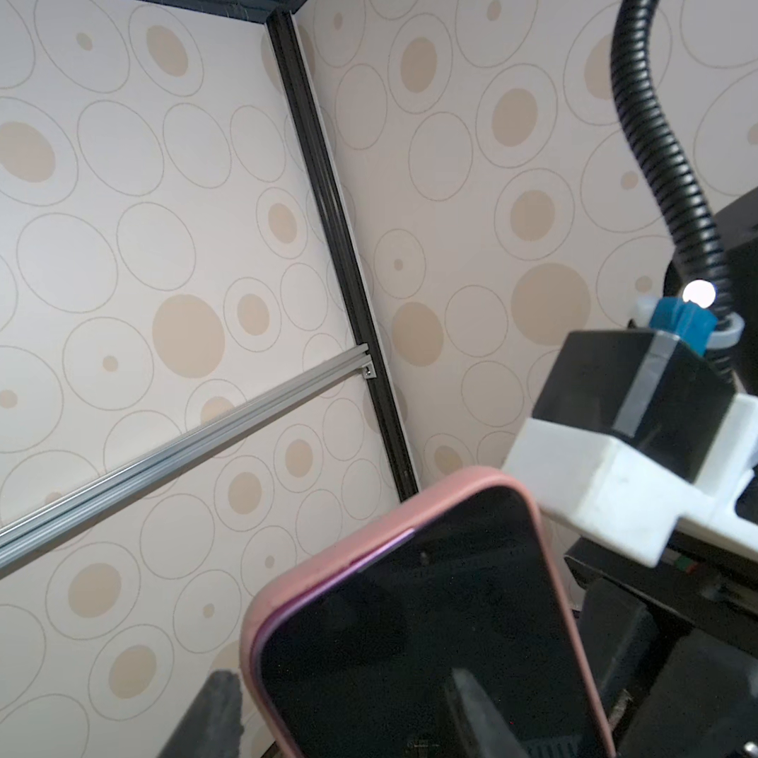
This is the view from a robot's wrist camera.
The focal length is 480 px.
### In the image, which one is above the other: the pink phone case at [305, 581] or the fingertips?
The pink phone case at [305, 581].

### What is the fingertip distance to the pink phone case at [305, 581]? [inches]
About 0.9in.

